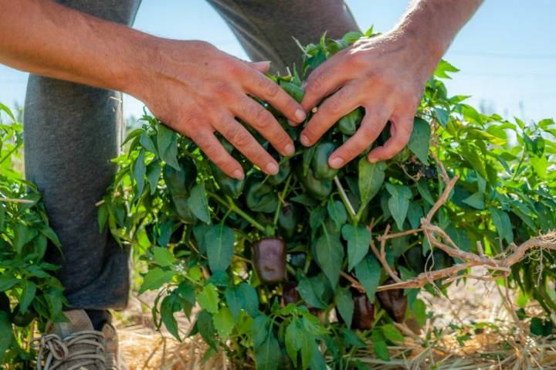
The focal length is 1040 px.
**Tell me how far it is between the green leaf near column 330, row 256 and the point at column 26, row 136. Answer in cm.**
48

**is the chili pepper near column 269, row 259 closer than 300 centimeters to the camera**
Yes

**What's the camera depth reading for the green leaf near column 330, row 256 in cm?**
129

